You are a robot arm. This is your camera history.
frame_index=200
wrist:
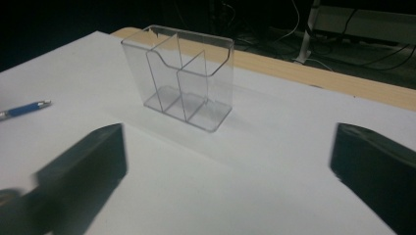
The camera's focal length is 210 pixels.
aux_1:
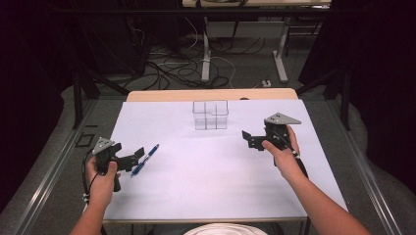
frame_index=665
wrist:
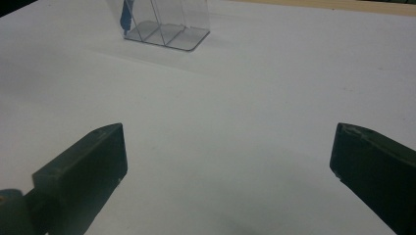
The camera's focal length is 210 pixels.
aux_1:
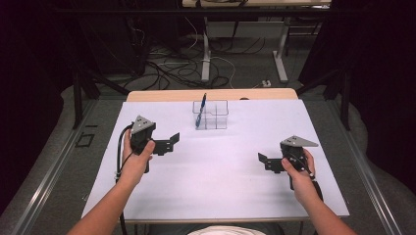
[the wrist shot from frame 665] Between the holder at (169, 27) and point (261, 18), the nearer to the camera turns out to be the holder at (169, 27).
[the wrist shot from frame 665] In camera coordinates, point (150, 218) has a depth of 0.151 m.
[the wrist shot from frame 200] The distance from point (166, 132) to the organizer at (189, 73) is 0.094 m.
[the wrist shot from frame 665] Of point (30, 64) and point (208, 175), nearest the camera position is point (208, 175).
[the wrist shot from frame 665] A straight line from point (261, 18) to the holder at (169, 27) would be 0.142 m long.
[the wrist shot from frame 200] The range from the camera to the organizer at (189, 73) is 0.228 m.
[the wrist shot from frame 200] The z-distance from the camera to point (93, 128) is 0.296 m.
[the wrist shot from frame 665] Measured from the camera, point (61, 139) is 0.209 m away.
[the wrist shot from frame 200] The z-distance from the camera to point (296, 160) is 0.239 m.
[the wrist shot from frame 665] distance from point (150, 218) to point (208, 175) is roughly 0.052 m
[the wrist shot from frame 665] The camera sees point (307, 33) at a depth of 0.277 m.
